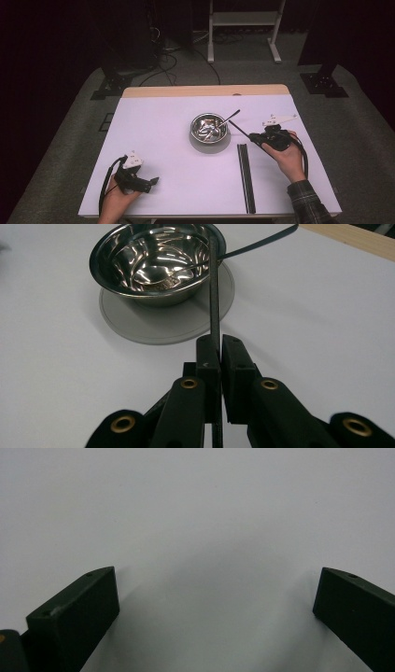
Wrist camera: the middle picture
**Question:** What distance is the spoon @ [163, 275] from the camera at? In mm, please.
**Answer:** Roughly 246 mm from the viewpoint.

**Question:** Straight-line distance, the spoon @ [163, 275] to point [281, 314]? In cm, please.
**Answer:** That's roughly 14.4 cm.

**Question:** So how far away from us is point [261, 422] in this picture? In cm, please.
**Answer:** Estimated at 6.4 cm.

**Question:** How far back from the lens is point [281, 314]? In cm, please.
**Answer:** Estimated at 21.8 cm.

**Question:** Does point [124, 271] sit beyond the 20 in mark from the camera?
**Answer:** no

